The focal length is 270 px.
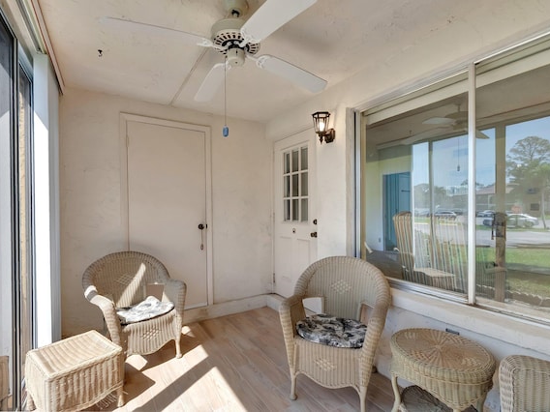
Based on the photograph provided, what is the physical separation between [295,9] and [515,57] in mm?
1449

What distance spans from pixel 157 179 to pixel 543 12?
10.6ft

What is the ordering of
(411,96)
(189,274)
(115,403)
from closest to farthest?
1. (115,403)
2. (411,96)
3. (189,274)

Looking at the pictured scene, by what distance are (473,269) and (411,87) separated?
4.53 ft

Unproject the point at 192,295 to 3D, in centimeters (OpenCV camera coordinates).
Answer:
(-98, 106, 324)

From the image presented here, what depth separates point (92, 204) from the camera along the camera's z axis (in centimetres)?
273

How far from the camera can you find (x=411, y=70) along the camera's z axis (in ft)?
6.57

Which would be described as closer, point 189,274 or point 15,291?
point 15,291

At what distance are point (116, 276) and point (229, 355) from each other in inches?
50.4

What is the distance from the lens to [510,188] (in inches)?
72.0

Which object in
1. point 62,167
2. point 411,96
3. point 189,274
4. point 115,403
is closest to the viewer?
point 115,403

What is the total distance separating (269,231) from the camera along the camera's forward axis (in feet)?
12.5

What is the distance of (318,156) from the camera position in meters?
2.86

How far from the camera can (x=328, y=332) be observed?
1.90 meters

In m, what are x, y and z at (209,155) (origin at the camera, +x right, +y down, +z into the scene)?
(-0.80, -0.62, 3.34)

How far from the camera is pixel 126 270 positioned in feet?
8.63

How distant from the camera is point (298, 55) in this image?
2108 mm

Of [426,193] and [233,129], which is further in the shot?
[233,129]

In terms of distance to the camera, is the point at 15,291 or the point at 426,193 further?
the point at 426,193

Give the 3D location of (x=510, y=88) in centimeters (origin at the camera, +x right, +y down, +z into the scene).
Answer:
(150, -75, 174)

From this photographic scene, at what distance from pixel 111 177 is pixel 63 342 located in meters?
1.58

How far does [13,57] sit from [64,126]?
3.70 feet

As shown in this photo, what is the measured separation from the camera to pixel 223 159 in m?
3.44
